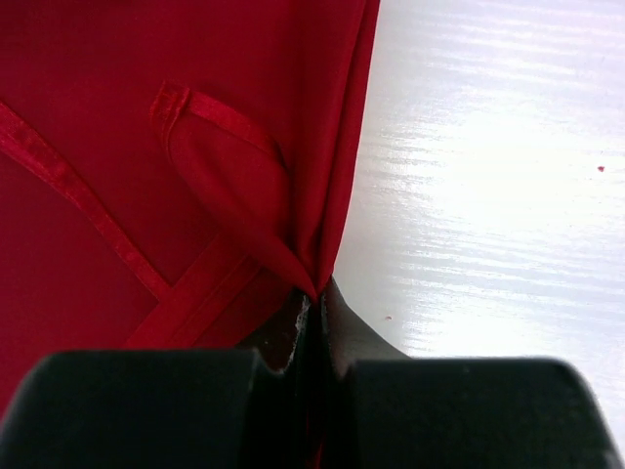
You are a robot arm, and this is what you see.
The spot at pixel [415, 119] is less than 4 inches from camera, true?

No

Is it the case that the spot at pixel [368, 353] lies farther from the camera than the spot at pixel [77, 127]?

No

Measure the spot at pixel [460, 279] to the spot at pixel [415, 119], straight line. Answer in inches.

I get 2.6 inches.

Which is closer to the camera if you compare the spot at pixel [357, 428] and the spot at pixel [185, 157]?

The spot at pixel [357, 428] is closer.

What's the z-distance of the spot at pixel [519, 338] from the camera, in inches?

5.8 inches from the camera.

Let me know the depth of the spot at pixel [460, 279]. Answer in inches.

About 5.9 inches.

